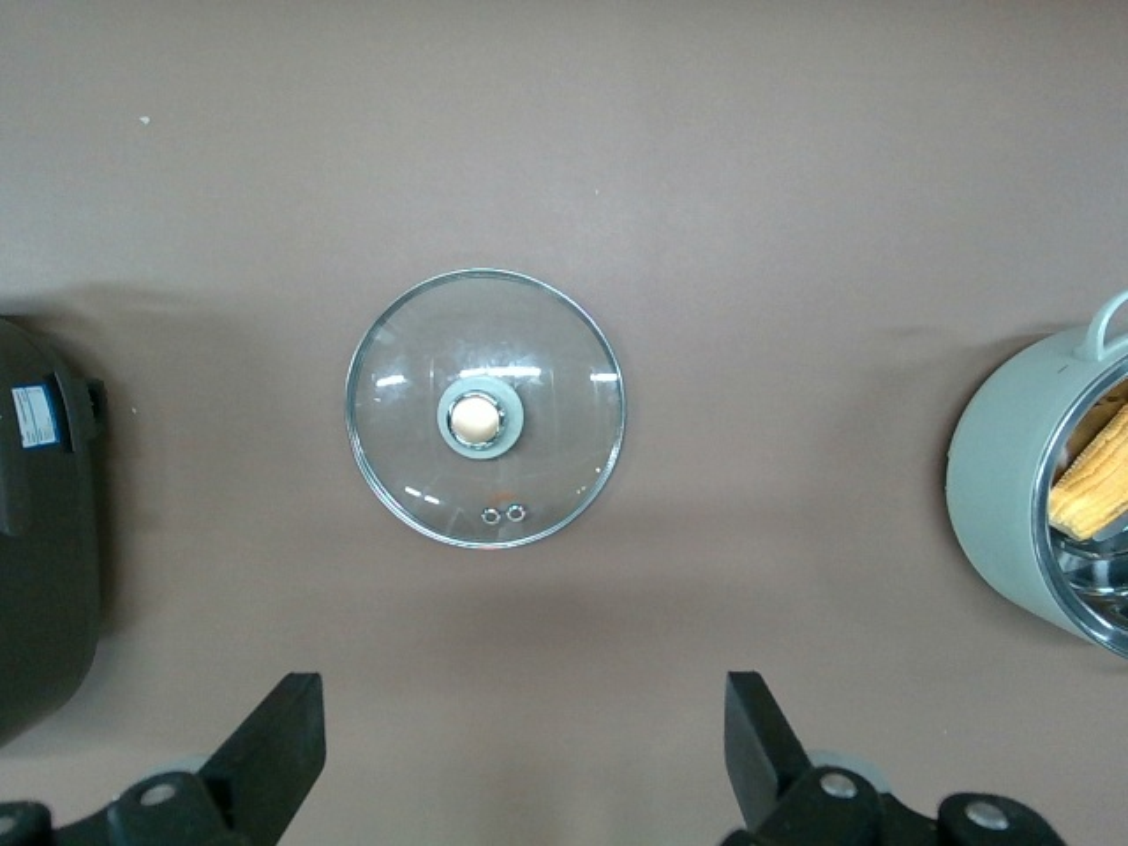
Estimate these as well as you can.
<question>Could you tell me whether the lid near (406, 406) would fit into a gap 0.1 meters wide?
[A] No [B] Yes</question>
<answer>[A]</answer>
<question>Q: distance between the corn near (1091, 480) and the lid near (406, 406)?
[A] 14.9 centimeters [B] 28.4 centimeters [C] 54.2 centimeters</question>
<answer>[C]</answer>
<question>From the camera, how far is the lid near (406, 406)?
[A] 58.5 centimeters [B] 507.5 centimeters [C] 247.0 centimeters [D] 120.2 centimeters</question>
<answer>[A]</answer>
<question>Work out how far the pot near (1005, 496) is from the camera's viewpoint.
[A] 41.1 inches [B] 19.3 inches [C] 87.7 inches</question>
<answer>[B]</answer>
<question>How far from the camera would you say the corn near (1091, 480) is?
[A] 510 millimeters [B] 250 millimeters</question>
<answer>[A]</answer>
